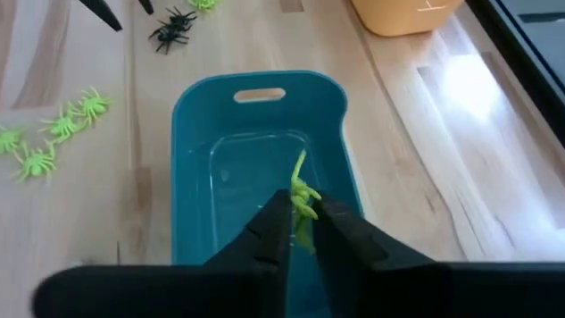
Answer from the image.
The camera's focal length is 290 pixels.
Is the surface at column 556, row 31 or the surface at column 370, row 204 the nearer one?
1) the surface at column 370, row 204 2) the surface at column 556, row 31
-> 1) the surface at column 370, row 204
What distance separates the surface at column 379, row 28 from the camera?
1) 13.4 cm 2) 27.2 cm
-> 2) 27.2 cm
Can you tell me which is farther away, the surface at column 479, row 149 or the surface at column 210, row 206?
1) the surface at column 479, row 149 2) the surface at column 210, row 206
-> 1) the surface at column 479, row 149
Does the surface at column 141, row 301 lie farther from the camera than the surface at column 29, row 166?
1) Yes 2) No
-> 2) No
Any idea how far the surface at column 379, row 28 is from the surface at column 210, row 206?
1) 12.4 cm 2) 22.3 cm
-> 2) 22.3 cm
How far apart, point to point, are the surface at column 479, row 149 and the surface at column 29, row 166?
1) 12.1 cm 2) 20.4 cm 3) 7.2 cm 4) 34.3 cm
-> 4) 34.3 cm
